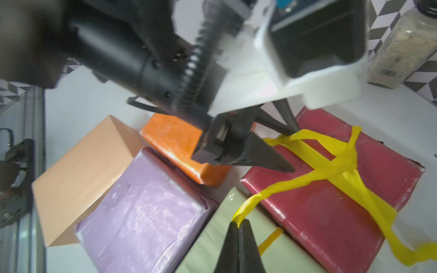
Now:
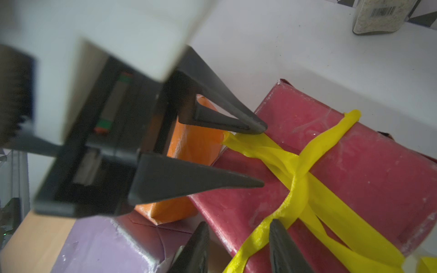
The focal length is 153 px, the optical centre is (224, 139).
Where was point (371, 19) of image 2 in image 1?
[379, 75]
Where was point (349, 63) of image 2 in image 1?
[356, 102]
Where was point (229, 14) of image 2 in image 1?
hidden
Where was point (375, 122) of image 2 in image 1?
hidden
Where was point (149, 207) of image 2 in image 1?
[199, 168]
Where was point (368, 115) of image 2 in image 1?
hidden
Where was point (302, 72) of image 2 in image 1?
hidden
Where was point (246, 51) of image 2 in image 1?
hidden
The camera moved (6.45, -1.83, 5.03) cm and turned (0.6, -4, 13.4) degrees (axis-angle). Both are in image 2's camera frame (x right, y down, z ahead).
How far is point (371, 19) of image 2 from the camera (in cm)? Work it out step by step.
Same point in image 1: (379, 75)
Lens distortion: small, but non-square pixels can throw off triangulation
Depth ~ 19.0 cm
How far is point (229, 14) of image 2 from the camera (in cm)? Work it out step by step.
Same point in image 1: hidden, so can't triangulate
Depth ~ 32.6 cm
